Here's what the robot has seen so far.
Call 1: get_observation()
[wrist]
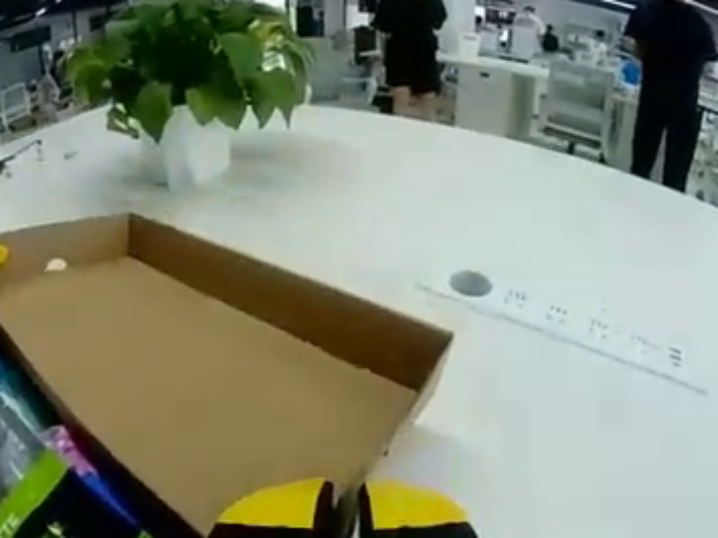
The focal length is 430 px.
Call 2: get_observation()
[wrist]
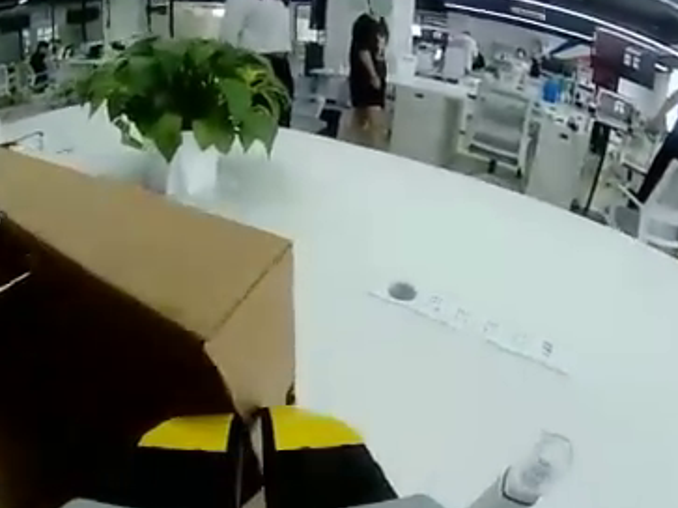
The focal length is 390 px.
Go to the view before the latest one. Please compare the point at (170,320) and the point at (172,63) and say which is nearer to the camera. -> The point at (170,320)
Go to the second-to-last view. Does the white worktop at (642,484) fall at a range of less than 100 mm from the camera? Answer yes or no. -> No
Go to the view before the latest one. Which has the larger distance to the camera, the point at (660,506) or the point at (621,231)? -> The point at (621,231)
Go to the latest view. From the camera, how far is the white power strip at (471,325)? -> Around 470 mm
